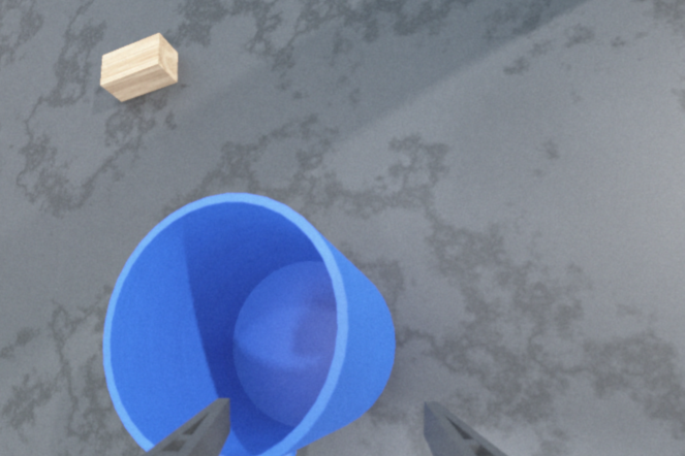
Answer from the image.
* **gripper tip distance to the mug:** 9.5 cm
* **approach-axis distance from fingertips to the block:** 14.7 cm
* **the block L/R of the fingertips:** left
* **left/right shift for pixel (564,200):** right: 10.6 cm
